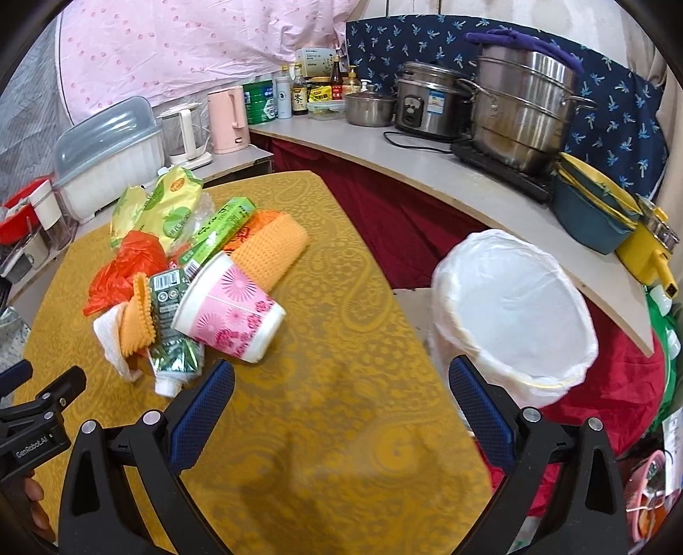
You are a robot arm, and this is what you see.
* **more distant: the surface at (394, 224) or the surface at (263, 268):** surface at (394, 224)
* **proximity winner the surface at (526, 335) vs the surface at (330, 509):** surface at (330, 509)
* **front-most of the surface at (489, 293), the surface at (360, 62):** surface at (489, 293)
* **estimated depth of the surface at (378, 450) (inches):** 7
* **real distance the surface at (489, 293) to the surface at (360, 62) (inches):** 49
